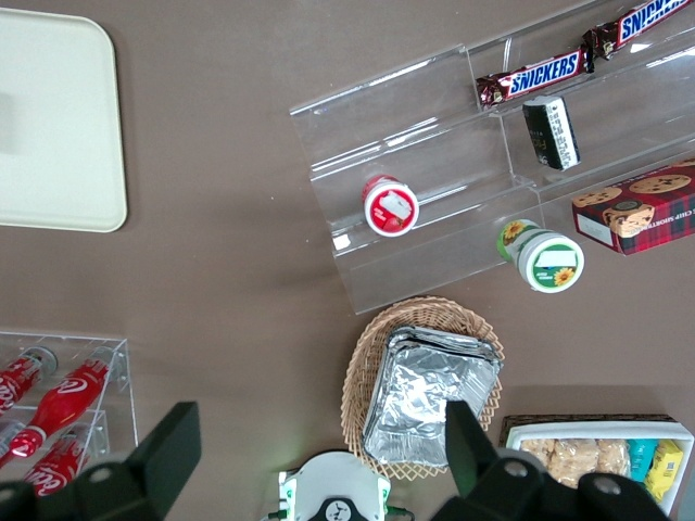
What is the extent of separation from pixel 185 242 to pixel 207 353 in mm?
174

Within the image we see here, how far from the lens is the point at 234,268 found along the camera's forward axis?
0.612m

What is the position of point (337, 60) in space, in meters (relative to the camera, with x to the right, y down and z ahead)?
(-0.021, -0.243, 0.532)

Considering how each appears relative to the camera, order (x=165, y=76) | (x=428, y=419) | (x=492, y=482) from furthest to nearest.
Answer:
1. (x=428, y=419)
2. (x=165, y=76)
3. (x=492, y=482)

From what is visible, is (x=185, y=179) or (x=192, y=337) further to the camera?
(x=192, y=337)

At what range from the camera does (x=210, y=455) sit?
702 millimetres

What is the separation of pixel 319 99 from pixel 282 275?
24.4 cm

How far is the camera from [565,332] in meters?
0.660

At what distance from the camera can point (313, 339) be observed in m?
0.651

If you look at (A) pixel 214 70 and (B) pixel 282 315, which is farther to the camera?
(B) pixel 282 315

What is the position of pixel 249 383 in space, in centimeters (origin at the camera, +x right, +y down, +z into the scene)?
(-16.2, 19.6, 66.7)

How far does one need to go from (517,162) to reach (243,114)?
36.3 cm

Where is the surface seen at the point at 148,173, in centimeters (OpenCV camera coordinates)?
(-26.9, -11.0, 56.5)

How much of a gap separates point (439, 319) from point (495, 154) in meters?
0.244

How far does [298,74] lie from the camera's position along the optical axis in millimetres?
535

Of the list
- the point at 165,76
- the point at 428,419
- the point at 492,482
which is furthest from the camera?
the point at 428,419

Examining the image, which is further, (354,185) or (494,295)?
(494,295)

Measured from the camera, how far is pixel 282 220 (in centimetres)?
59.5

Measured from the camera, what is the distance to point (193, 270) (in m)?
0.610

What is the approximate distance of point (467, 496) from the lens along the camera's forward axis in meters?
0.093

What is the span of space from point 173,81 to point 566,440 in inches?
30.21

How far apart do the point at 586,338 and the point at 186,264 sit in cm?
60.6

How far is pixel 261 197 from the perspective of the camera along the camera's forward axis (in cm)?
58.2
